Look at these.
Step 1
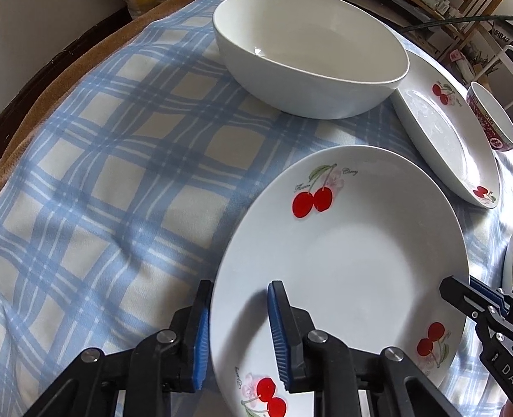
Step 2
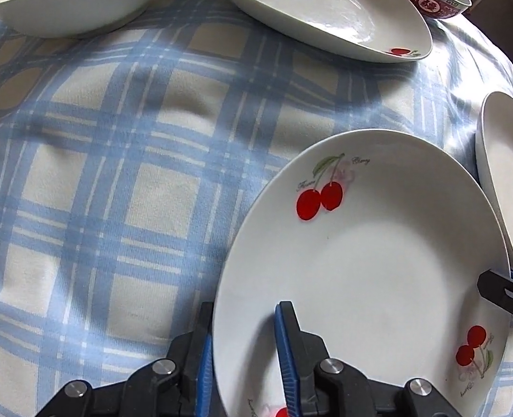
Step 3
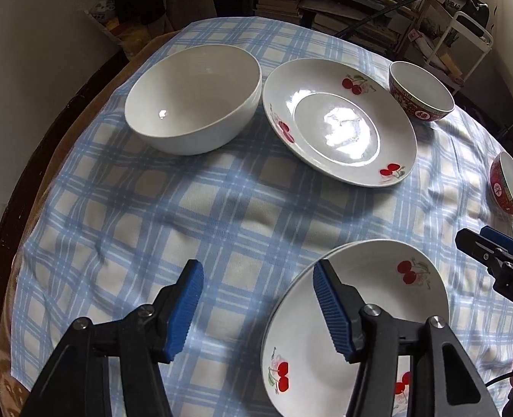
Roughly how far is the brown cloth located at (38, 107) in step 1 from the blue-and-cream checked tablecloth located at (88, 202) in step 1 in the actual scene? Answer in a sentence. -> A straight line from the brown cloth located at (38, 107) in step 1 to the blue-and-cream checked tablecloth located at (88, 202) in step 1 would be 27.1 cm long.
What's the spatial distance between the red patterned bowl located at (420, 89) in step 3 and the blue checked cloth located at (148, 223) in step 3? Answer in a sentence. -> distance from the red patterned bowl located at (420, 89) in step 3 to the blue checked cloth located at (148, 223) in step 3 is roughly 42.5 cm
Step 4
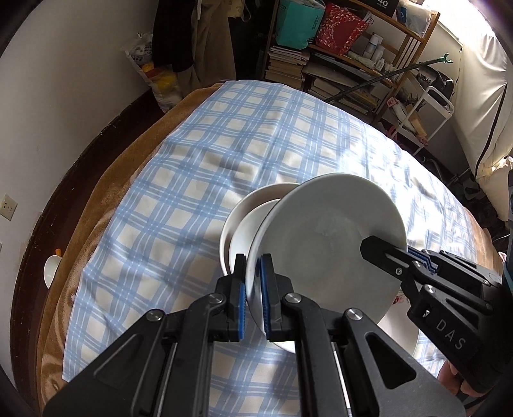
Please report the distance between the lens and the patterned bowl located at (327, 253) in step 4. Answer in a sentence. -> The patterned bowl located at (327, 253) in step 4 is at a depth of 14.6 cm.
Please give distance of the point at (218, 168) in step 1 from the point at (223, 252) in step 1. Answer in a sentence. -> The direct distance between the point at (218, 168) in step 1 and the point at (223, 252) in step 1 works out to 4.7 cm.
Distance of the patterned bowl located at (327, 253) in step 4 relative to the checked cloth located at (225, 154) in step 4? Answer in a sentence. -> The patterned bowl located at (327, 253) in step 4 lies at a distance from the checked cloth located at (225, 154) in step 4 of about 21.4 cm.
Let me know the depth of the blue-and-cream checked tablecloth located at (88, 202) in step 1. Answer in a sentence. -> Measured from the camera, the blue-and-cream checked tablecloth located at (88, 202) in step 1 is 13.0 cm away.
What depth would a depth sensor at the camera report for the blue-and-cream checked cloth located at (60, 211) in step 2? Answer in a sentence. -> The blue-and-cream checked cloth located at (60, 211) in step 2 sits 11.7 cm from the camera.
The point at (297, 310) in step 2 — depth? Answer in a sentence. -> The point at (297, 310) in step 2 is at a depth of 12.0 cm.
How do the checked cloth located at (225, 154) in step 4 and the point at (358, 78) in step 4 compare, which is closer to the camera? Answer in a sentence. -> The nearer to the camera, of the checked cloth located at (225, 154) in step 4 and the point at (358, 78) in step 4, is the checked cloth located at (225, 154) in step 4.
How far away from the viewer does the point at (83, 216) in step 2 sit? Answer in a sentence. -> The point at (83, 216) in step 2 sits 11.9 cm from the camera.
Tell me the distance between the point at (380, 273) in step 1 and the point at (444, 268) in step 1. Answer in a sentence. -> The point at (444, 268) in step 1 lies at a distance from the point at (380, 273) in step 1 of about 5.1 cm.
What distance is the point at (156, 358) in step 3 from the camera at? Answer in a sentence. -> The camera depth at the point at (156, 358) in step 3 is 5.8 cm.
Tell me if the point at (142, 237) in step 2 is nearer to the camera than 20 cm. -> Yes.
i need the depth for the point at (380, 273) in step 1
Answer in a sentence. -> The point at (380, 273) in step 1 sits 13.8 cm from the camera.
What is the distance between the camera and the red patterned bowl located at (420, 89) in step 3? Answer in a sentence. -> The camera sees the red patterned bowl located at (420, 89) in step 3 at a depth of 27.6 cm.
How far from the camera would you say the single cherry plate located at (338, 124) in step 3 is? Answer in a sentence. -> The single cherry plate located at (338, 124) in step 3 has a depth from the camera of 25.0 cm.
